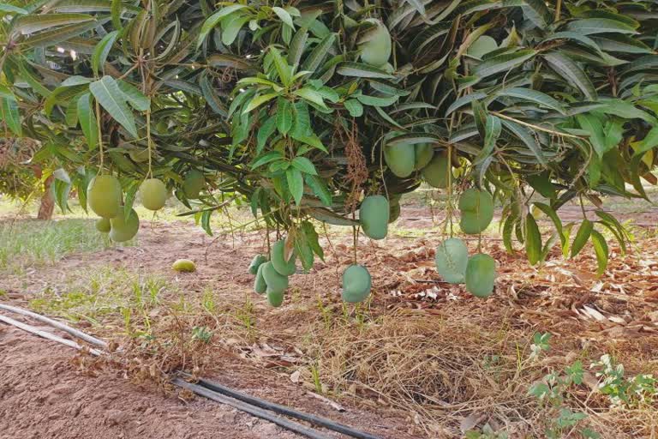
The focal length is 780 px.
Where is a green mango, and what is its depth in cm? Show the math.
Pixel: (376, 45)
Edge pixels: (374, 65), (378, 20)
Size in the image = √((378 − 374)² + (65 − 20)²) = 45 px
Actual size ≈ 11.3 cm
Distance = focal length × actual size / size in the image = 780 × 11.3 / 45 = 195.9 cm
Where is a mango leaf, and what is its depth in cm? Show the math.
Pixel: (47, 21)
Edge pixels: (13, 27), (93, 17)
Size in the image = √((93 − 13)² + (27 − 17)²) = 81 px
Actual size ≈ 19.3 cm
Distance = focal length × actual size / size in the image = 780 × 19.3 / 81 = 185.9 cm
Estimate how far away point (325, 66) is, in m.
1.950
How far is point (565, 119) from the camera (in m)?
1.946
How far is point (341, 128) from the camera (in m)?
2.076
